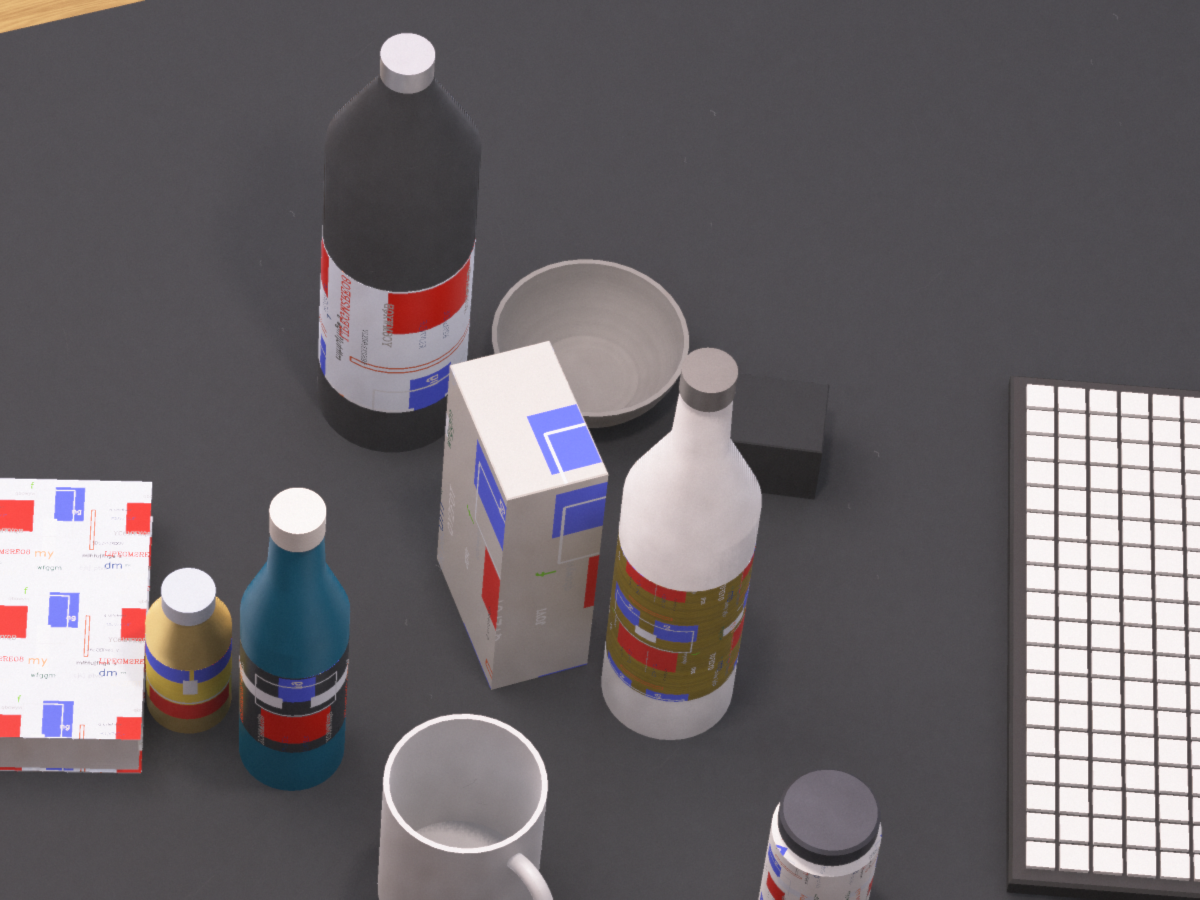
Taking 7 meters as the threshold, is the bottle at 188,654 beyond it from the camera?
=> no
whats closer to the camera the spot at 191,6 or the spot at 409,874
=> Of the spot at 191,6 and the spot at 409,874, the lower depth value goes to the spot at 409,874.
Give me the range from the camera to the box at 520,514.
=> The box at 520,514 sits 2.72 meters from the camera.
